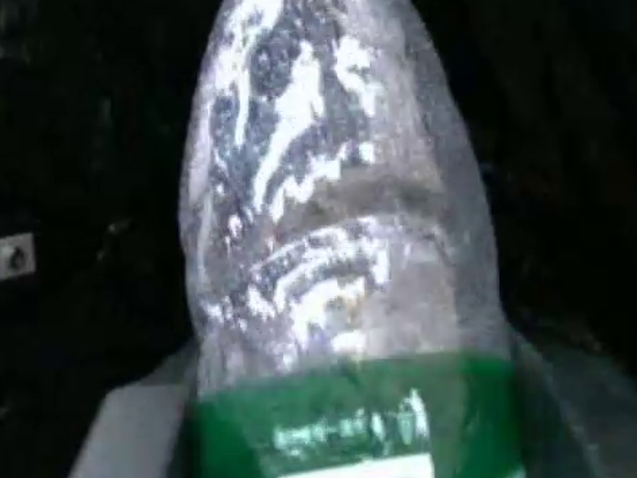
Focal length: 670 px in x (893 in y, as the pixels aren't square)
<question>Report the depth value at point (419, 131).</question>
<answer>10.3 centimetres</answer>
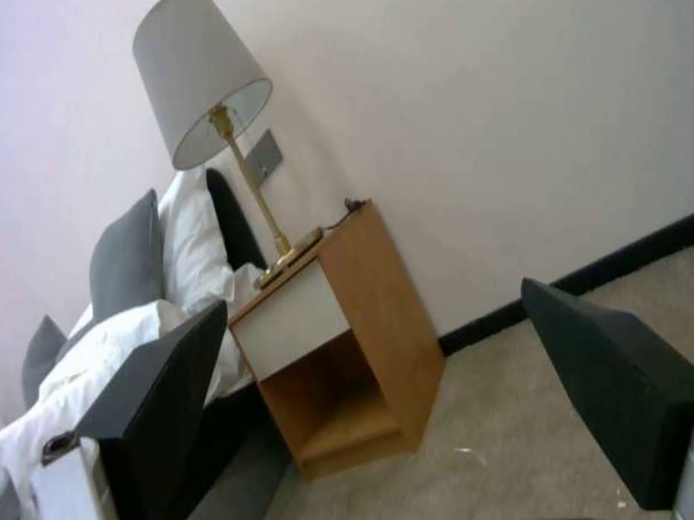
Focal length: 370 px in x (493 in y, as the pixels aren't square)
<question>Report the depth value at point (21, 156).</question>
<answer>190.3 centimetres</answer>
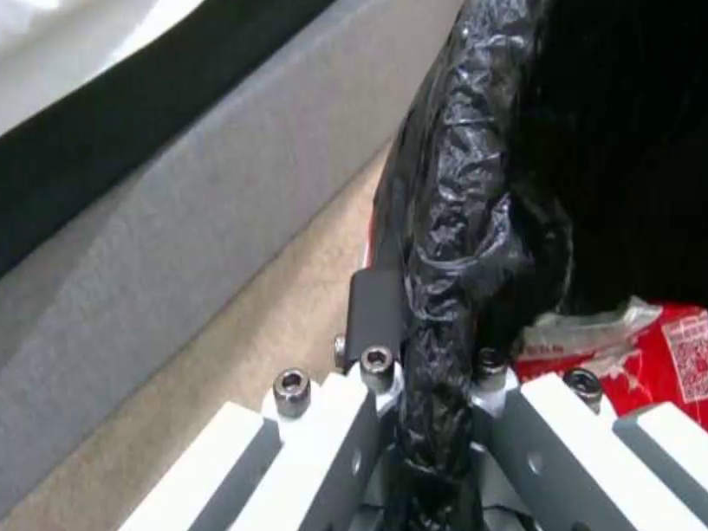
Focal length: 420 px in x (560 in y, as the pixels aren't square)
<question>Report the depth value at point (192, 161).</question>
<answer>41.4 centimetres</answer>
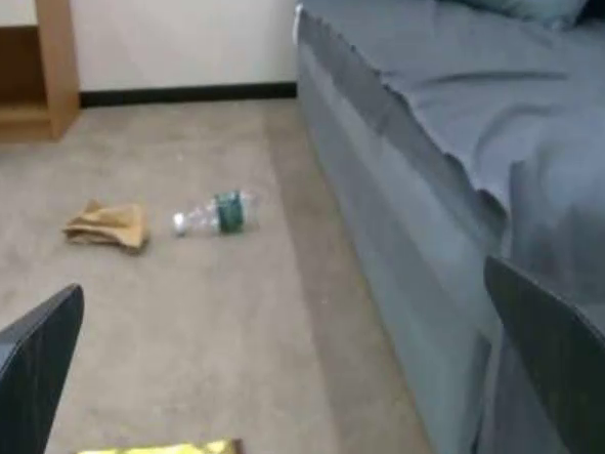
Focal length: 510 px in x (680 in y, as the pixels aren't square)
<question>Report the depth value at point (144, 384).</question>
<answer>71.6 centimetres</answer>
